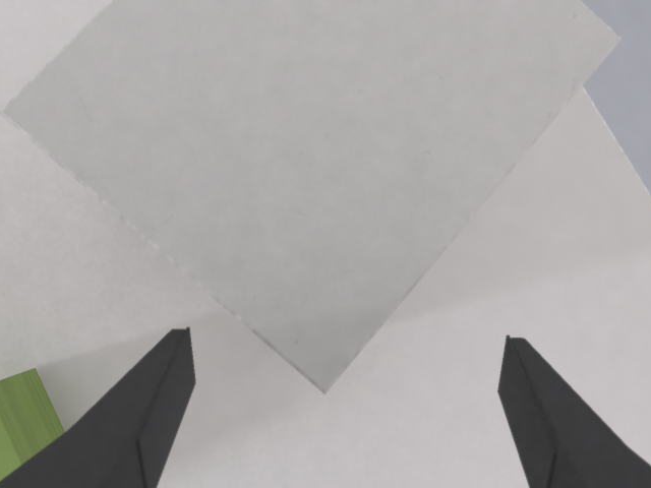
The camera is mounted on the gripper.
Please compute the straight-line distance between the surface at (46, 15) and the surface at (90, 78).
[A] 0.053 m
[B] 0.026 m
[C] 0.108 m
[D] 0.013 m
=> [C] 0.108 m
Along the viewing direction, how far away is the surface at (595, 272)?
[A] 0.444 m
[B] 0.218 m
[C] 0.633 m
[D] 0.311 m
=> [B] 0.218 m
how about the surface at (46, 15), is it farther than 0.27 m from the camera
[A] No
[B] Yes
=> [A] No
